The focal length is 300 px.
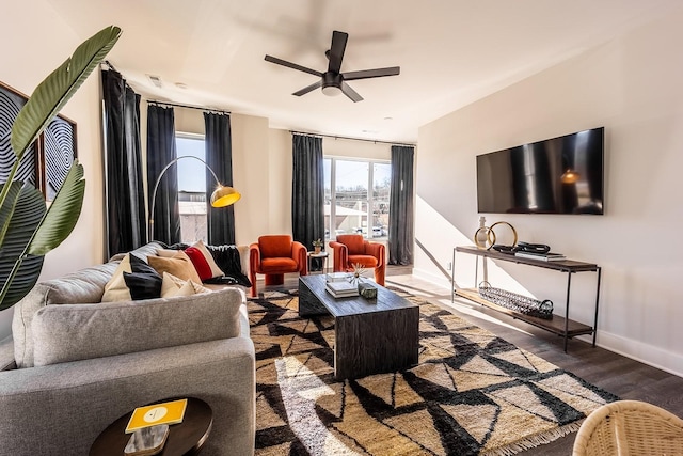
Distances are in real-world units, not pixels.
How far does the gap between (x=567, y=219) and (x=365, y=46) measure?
2.51m

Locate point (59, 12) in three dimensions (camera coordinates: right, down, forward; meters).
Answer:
(-2.06, -1.57, 2.17)

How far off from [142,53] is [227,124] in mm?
1756

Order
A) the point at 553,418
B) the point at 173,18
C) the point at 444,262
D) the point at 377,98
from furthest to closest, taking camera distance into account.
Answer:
1. the point at 444,262
2. the point at 377,98
3. the point at 173,18
4. the point at 553,418

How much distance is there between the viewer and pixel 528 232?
329 cm

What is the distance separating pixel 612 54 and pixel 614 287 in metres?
1.97

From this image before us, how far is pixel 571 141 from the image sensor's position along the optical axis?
8.95 ft

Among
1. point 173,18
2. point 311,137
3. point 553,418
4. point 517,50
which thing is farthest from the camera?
point 311,137

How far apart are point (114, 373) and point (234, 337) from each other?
43 cm

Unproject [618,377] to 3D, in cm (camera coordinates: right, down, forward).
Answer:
(197, 106, 211)

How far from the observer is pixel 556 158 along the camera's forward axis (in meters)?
2.86

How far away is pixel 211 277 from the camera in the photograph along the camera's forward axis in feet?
9.70

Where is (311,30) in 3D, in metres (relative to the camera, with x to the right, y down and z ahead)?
(-0.24, -1.59, 2.39)

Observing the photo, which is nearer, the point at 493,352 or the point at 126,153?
the point at 493,352

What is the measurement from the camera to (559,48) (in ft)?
8.64

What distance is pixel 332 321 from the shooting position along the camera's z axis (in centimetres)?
305

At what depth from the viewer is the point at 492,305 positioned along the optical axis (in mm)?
3146

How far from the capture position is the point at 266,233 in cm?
498

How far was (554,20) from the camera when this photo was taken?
2.23 meters

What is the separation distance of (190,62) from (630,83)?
12.8 ft

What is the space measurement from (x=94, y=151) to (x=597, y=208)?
4.56 meters

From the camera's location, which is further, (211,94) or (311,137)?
(311,137)

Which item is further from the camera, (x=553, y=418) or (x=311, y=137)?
(x=311, y=137)
